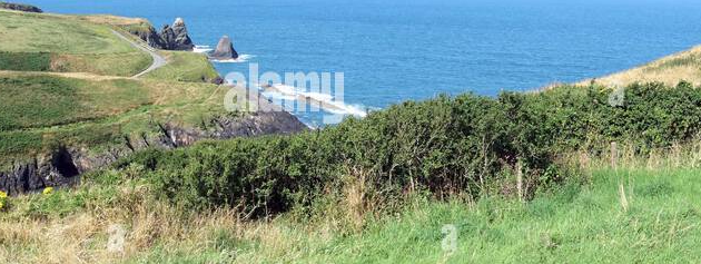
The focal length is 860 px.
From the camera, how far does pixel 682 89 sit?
48.4 ft

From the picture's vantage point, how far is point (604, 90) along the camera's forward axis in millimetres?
15708

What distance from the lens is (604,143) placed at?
13.2m

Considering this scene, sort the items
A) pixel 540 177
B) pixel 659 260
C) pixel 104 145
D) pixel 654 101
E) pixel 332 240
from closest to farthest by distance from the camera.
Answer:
pixel 659 260
pixel 332 240
pixel 540 177
pixel 654 101
pixel 104 145

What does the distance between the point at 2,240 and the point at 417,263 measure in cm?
545

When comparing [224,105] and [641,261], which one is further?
[224,105]

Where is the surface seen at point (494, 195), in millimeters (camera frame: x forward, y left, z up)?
(9952, -1625, -723)

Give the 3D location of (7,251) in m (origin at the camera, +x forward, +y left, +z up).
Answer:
(9.33, 3.83, -1.33)

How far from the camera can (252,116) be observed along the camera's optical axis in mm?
72720

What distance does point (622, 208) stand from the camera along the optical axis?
8.81m

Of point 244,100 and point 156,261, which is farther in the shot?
point 244,100

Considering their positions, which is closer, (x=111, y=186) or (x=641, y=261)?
(x=641, y=261)

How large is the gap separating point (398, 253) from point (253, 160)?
3757 millimetres

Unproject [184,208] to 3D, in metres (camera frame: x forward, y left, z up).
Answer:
(10.59, 2.07, -0.96)

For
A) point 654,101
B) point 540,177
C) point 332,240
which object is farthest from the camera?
point 654,101

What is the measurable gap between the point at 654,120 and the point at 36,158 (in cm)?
5789

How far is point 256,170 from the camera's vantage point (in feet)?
35.9

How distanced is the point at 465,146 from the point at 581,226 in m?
2.80

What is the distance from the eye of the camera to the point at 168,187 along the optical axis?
11396mm

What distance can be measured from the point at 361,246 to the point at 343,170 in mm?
2539

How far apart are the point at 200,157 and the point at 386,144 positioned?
284cm

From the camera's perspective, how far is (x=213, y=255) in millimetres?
8216

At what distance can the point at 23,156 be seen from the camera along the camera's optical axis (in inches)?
2502
